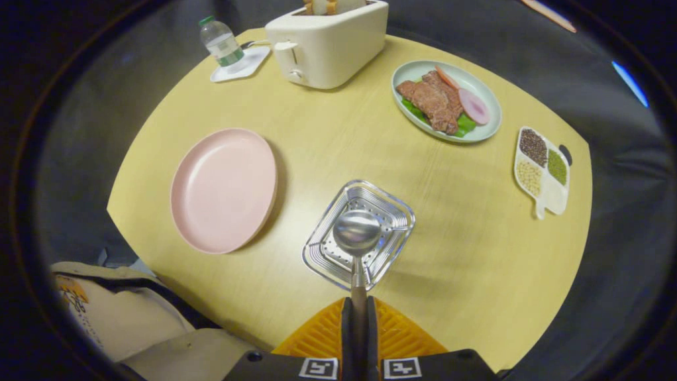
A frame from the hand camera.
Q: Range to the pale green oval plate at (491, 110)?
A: 29.8 cm
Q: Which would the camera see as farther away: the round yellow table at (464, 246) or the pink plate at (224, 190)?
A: the pink plate
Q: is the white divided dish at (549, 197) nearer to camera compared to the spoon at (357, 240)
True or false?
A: false
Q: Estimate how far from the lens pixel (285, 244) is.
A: 30.0 cm
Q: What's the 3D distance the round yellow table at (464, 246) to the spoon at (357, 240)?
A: 19.0 cm
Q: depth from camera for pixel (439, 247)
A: 27.1 cm
